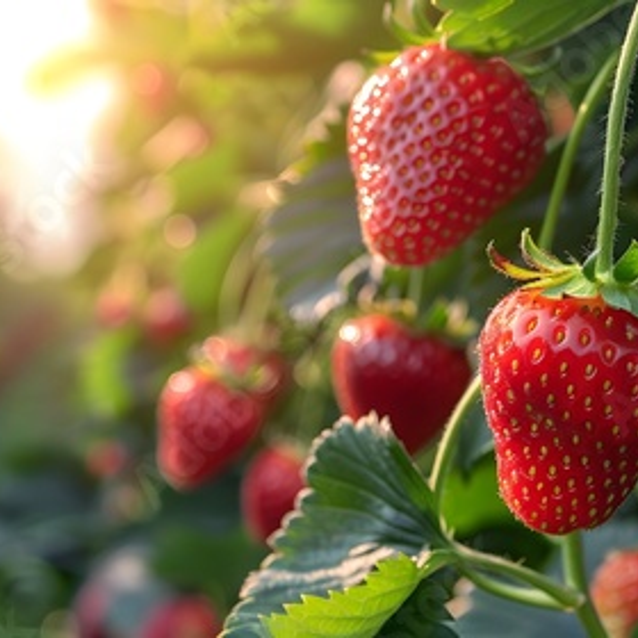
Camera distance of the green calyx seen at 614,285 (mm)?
334 mm
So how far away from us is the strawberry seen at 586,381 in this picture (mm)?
335 mm
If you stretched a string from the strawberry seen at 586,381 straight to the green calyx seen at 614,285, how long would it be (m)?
0.015 m
